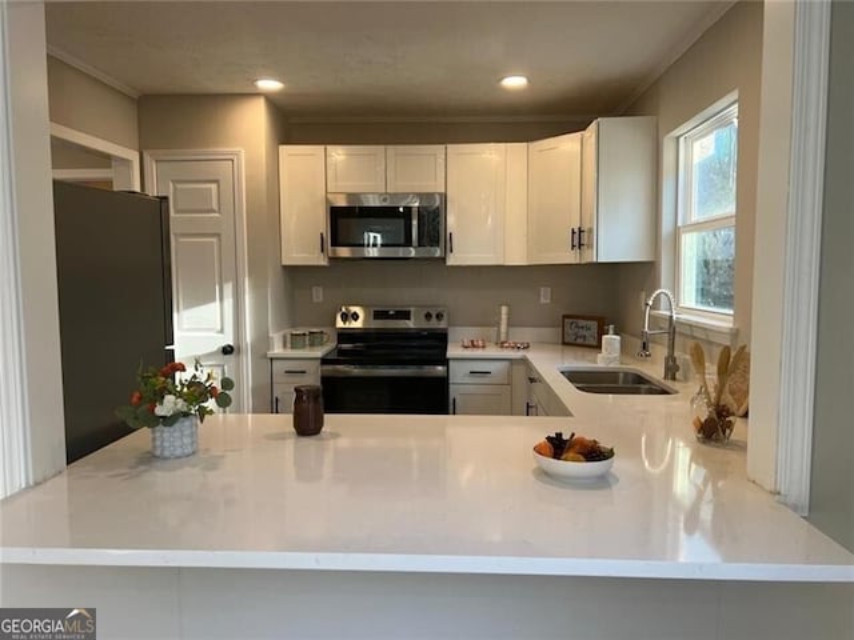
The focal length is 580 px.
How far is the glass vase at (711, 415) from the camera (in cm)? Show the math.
Edges: (703, 388), (703, 441)
Real size ≈ 14.8 cm
Size in the image = 441 − 388 = 53 px
Distance from the camera = focal length × real size ÷ size in the image = 580 × 14.8 ÷ 53 = 162.0 cm
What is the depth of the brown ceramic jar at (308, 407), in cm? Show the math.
Edges: (308, 384), (308, 436)
Real size ≈ 14.7 cm
Size in the image = 436 − 384 = 52 px
Distance from the camera = focal length × real size ÷ size in the image = 580 × 14.7 ÷ 52 = 164.0 cm
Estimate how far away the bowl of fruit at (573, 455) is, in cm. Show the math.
Edges: (533, 452), (614, 460)
Real size ≈ 18.2 cm
Size in the image = √((614 − 533)² + (460 − 452)²) = 81 px
Distance from the camera = focal length × real size ÷ size in the image = 580 × 18.2 ÷ 81 = 130.3 cm
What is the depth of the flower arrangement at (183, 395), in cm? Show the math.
Edges: (119, 411), (232, 398)
Real size ≈ 27.6 cm
Size in the image = √((232 − 119)² + (411 − 398)²) = 114 px
Distance from the camera = focal length × real size ÷ size in the image = 580 × 27.6 ÷ 114 = 140.4 cm
